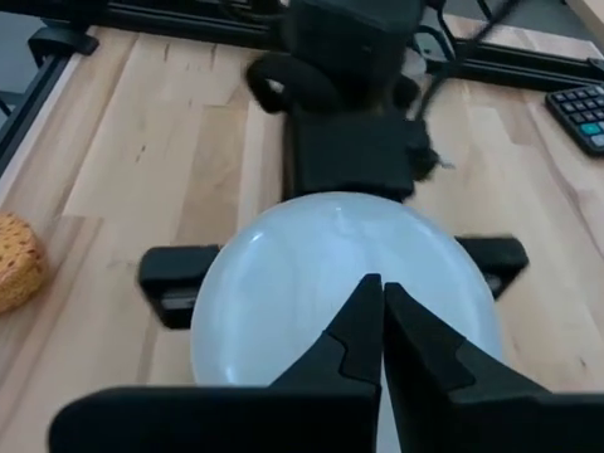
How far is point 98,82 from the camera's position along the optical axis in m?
0.311

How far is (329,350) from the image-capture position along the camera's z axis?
0.068m

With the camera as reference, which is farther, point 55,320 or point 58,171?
point 58,171

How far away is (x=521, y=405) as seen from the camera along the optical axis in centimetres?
3.7

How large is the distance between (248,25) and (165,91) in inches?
3.78

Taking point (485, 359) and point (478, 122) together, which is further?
point (478, 122)

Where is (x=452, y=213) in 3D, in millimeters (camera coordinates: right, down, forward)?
(107, -9, 280)

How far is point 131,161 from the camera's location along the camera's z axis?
0.911ft

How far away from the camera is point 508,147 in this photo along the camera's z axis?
0.318m

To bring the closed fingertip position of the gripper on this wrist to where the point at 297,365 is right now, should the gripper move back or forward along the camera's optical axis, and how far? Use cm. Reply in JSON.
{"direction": "back", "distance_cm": 4.4}

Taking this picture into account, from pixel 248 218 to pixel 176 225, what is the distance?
0.043m

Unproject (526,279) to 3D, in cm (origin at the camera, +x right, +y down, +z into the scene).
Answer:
(15.1, 3.6, 26.0)

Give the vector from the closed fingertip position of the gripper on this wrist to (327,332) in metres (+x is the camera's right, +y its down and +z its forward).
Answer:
(-0.017, 0.001, -0.033)

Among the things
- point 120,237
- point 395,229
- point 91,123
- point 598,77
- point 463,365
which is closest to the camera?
point 463,365

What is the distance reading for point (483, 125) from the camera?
0.327 m

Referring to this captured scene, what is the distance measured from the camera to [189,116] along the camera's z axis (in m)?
0.304

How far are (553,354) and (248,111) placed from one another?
267mm

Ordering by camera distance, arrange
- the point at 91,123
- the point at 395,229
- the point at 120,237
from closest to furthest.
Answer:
the point at 395,229, the point at 120,237, the point at 91,123

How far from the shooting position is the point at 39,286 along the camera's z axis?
9.00 inches

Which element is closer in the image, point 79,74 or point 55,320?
point 55,320

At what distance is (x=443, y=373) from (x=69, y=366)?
0.683 feet

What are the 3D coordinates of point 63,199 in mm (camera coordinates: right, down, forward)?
(-141, -16, 257)

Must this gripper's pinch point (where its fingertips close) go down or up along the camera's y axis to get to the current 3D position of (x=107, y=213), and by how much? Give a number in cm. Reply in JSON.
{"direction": "up", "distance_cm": 2.6}

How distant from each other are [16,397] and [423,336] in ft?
0.693

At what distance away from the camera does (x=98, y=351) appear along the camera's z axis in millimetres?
216

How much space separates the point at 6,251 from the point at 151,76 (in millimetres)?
171

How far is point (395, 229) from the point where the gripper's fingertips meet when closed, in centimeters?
4.4
